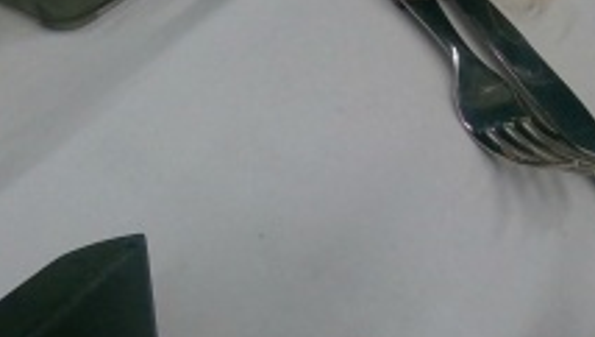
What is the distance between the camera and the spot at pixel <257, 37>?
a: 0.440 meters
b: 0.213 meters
b
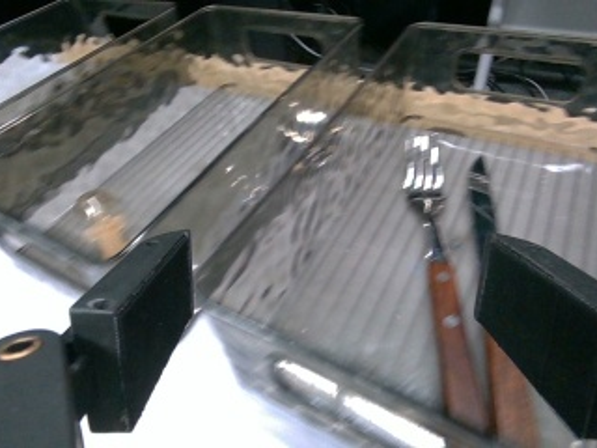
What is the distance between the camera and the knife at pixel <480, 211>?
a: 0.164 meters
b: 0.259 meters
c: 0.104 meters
b
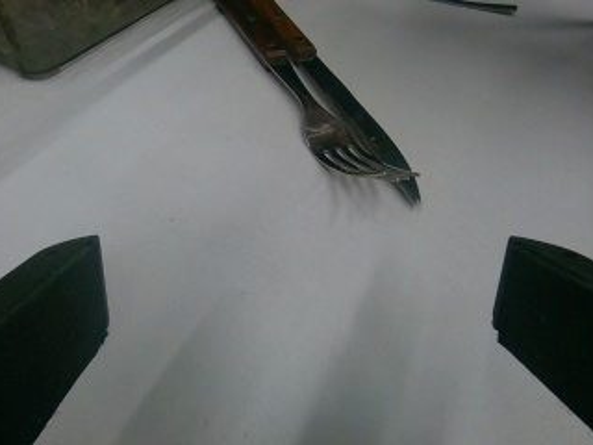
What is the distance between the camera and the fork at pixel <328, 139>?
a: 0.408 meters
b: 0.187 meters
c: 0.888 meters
b
